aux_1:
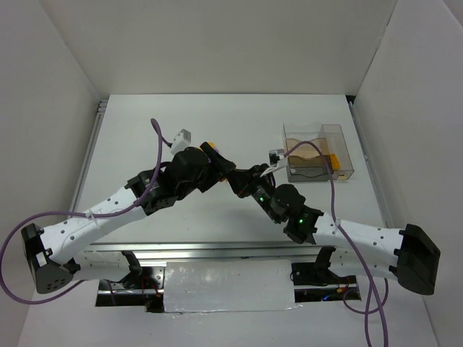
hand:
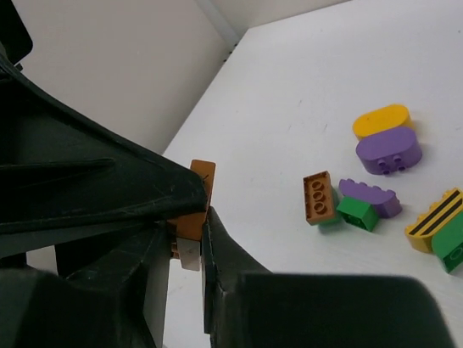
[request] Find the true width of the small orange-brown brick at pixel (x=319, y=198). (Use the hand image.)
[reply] 3 centimetres
